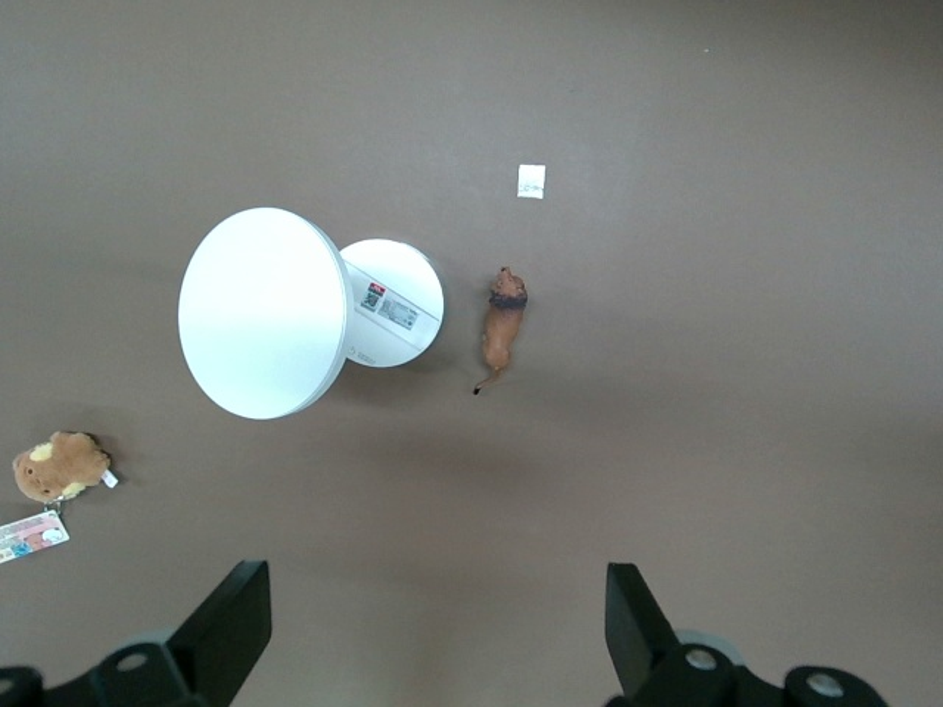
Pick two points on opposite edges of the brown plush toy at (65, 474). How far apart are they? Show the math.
Physical span ~ 5.6 cm
Edges: (47, 444), (77, 493)
Span in pixels = sqrt((77 - 47)**2 + (493 - 444)**2) = 57 px
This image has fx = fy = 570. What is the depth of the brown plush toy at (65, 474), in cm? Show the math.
Distance from the camera = focal length * physical span / span in pixels = 570 * 5.6 / 57 = 56.0 cm
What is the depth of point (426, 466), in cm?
58.5
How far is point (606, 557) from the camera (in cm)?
60.4
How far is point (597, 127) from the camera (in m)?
0.520
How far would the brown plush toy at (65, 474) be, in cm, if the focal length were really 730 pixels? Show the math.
Distance from the camera = focal length * physical span / span in pixels = 730 * 5.6 / 57 = 71.7 cm
